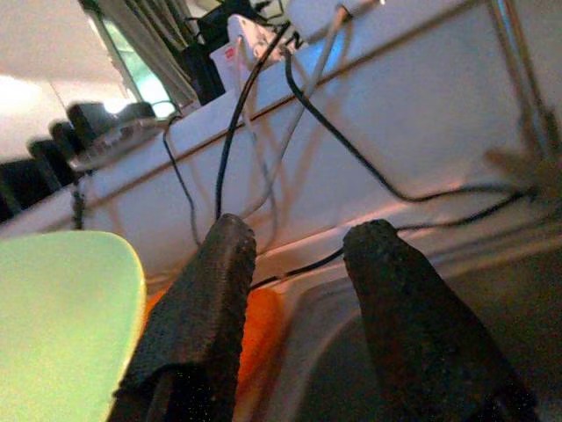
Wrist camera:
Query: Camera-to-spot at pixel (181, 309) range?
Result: Approximately 6.5 centimeters
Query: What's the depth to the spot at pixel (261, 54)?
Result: Approximately 38.9 centimeters
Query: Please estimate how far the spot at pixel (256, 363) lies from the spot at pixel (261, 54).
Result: Approximately 31.7 centimeters
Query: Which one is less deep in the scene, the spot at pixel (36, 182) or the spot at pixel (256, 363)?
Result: The spot at pixel (256, 363)
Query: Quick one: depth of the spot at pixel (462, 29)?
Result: Approximately 31.7 centimeters
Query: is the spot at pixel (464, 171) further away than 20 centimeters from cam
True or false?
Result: True
